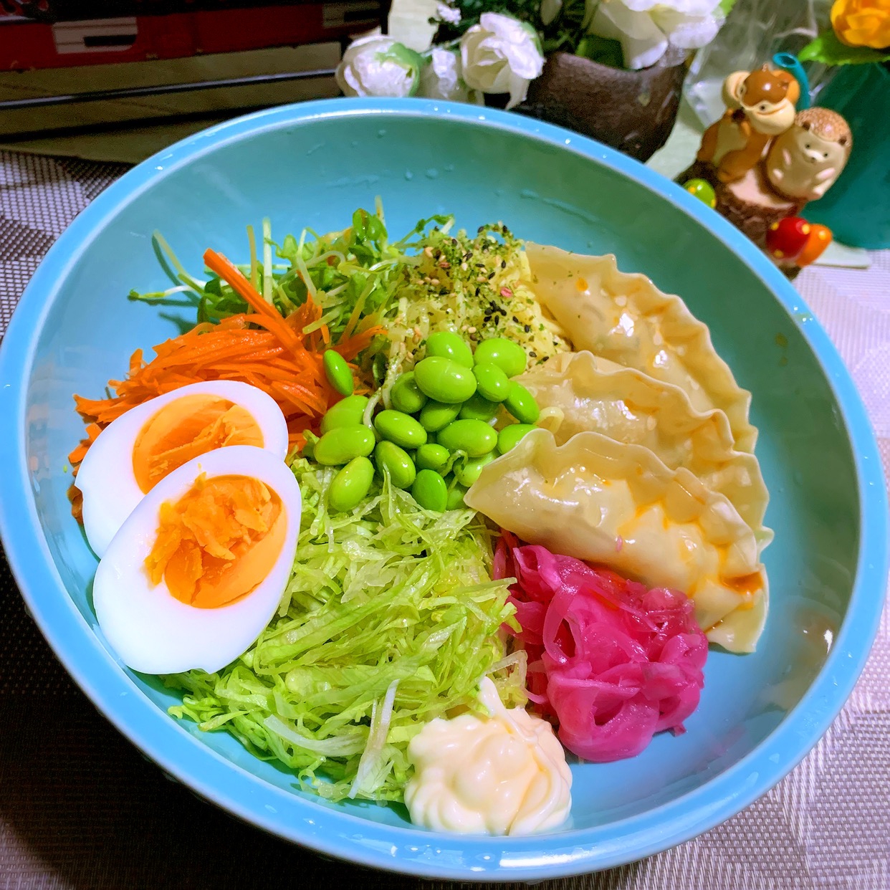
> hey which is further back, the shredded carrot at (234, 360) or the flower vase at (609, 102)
Farther: the flower vase
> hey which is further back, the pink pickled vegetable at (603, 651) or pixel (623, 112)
Farther: pixel (623, 112)
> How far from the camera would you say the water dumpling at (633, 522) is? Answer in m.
It's 0.208 m away.
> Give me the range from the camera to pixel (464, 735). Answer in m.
The camera is 0.181 m from pixel (464, 735).
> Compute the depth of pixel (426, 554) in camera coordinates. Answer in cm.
Its depth is about 20.7 cm.
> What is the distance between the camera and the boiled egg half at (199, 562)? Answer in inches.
I'd say 7.3 in.
